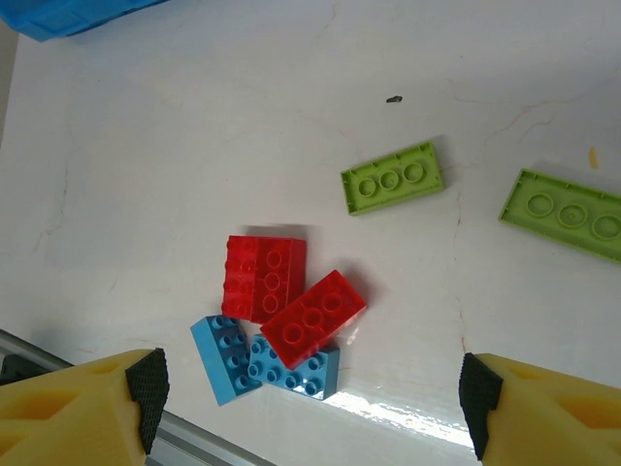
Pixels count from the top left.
Is the red lego seen at (296,334) farther than 200 mm from the gripper's fingertips by straight-line distance? Return a boolean. False
Ignoring horizontal offset, is the long lime green brick seen at (572,214) down or up from the red lego seen at (296,334) in the frame? Up.
Which lateral direction in the image, right or left, should the long lime green brick seen at (572,214) be shifted to align with the gripper? Left.
